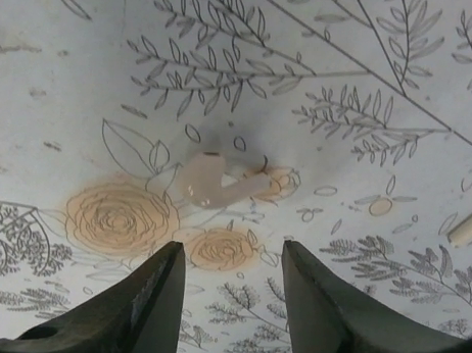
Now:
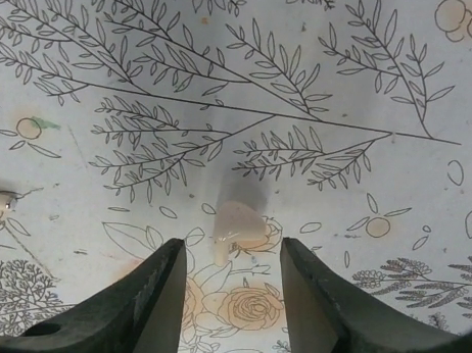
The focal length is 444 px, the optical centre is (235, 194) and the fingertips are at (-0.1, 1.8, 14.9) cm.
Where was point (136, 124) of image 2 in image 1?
[217, 19]
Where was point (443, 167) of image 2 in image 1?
[464, 173]
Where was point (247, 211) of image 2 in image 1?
[277, 158]
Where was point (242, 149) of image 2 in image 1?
[315, 94]
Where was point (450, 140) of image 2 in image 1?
out of view
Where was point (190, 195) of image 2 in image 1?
[229, 123]
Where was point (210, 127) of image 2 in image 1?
[300, 58]
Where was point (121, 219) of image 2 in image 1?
[130, 124]
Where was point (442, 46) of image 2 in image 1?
out of view
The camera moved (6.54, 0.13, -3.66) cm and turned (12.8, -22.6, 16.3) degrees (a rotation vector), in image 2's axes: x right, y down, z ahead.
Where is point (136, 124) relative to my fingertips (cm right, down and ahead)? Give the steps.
Same point in image 1: (217, 19)
Lens distortion: small
Corrected for the turn = (217, 19) rotated by (-12.8, 22.6, -16.3) degrees = (357, 108)
Parallax in x = 357 - 136 = 221 px
Pixels from centre = 357 - 235 = 122 px
Depth = (focal length * move right - pixels from centre * move ahead) / parallax = (444 * 6.54 - 122 * (-3.66)) / 221 = (2903.76 - (-446.52)) / 221 = 3350.28 / 221 = 15.2 cm
Right of the camera = (x - centre x) * depth / focal length = (136 - 235) * 15.2 / 444 = -3.4 cm
Down from the camera = (y - centre y) * depth / focal length = (124 - 194) * 15.2 / 444 = -2.4 cm
Offset = (right, down, depth) - fingertips = (-3.4, -2.4, 15.2) - (-0.1, 1.8, 14.9) = (-3.3, -4.2, 0.3) cm
Between the fingers? no
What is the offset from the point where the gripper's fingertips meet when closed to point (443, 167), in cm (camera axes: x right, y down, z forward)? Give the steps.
Same point in image 1: (464, 173)
Lens distortion: small
Corrected for the turn = (464, 173) rotated by (-12.8, 22.6, -16.3) degrees = (750, 165)
Parallax in x = 750 - 443 = 307 px
Pixels from centre = 750 - 235 = 515 px
Depth = (focal length * move right - pixels from centre * move ahead) / parallax = (444 * 6.54 - 515 * (-3.66)) / 307 = (2903.76 - (-1884.9)) / 307 = 4788.66 / 307 = 15.6 cm
Right of the camera = (x - centre x) * depth / focal length = (443 - 235) * 15.6 / 444 = 7.3 cm
Down from the camera = (y - centre y) * depth / focal length = (167 - 194) * 15.6 / 444 = -0.9 cm
Offset = (right, down, depth) - fingertips = (7.3, -0.9, 15.6) - (-0.1, 1.8, 14.9) = (7.4, -2.7, 0.7) cm
Between the fingers? no
